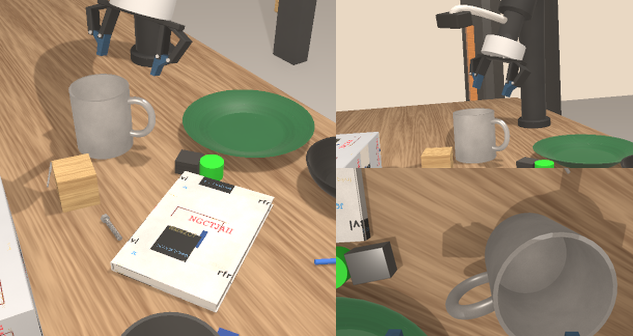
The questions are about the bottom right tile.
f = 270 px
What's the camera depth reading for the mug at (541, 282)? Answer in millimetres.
268
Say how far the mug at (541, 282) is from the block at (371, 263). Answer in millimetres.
155
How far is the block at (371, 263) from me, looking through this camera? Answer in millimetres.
235
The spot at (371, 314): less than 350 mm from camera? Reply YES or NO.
YES
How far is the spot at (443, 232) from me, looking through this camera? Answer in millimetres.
254
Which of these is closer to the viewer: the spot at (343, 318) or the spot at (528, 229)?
spot at (528, 229)
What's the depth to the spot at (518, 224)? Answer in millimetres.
212
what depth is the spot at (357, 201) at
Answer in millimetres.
230
